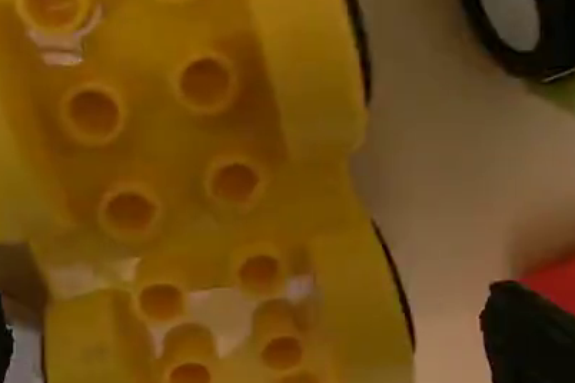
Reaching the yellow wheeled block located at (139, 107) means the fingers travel 0.015 m left, 0.039 m up and 0.000 m forward.
